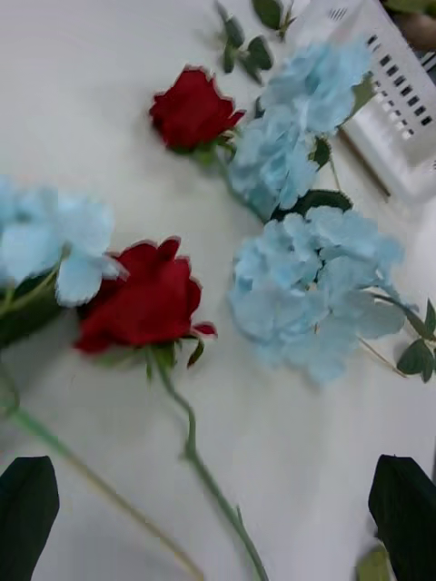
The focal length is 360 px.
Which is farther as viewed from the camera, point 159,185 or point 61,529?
point 159,185

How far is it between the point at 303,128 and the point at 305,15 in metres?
0.313

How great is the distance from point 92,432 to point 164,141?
0.859 feet

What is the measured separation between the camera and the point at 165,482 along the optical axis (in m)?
0.233

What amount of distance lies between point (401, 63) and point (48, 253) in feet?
2.749

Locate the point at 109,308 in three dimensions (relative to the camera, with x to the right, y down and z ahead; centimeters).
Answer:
(-5.9, 1.0, 19.7)

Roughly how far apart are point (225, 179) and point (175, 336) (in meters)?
0.229

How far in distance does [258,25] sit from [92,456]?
0.676 metres

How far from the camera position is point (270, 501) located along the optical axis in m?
0.273

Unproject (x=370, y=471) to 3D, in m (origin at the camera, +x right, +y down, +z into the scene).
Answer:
(0.152, 0.179, 0.349)

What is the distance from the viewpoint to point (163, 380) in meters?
0.258

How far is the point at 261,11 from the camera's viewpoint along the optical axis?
594mm

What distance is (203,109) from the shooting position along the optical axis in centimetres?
31.9

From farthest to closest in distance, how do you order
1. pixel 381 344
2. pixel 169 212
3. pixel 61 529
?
pixel 381 344
pixel 169 212
pixel 61 529

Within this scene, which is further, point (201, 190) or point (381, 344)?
point (381, 344)

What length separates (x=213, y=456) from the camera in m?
0.259

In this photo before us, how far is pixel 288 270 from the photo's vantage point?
0.991 feet

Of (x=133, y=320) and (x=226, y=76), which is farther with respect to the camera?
(x=226, y=76)

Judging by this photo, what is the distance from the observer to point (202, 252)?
32.7 centimetres

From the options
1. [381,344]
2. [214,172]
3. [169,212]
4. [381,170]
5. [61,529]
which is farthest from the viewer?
[381,170]

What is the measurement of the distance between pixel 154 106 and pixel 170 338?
23.2 cm

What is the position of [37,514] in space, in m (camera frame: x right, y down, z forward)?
(-0.047, 0.059, 0.093)

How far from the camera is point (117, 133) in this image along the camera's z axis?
32.0 centimetres
